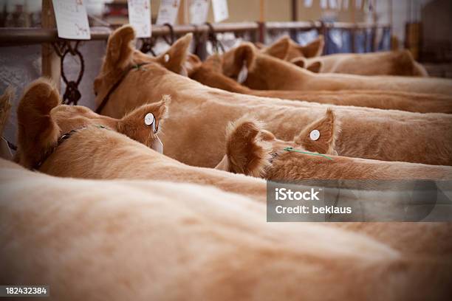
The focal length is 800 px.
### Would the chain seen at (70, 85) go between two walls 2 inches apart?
no

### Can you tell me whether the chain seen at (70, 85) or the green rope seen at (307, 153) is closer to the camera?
The nearer one is the green rope.

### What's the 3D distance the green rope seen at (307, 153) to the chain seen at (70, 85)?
Roughly 135.9 centimetres in a straight line.

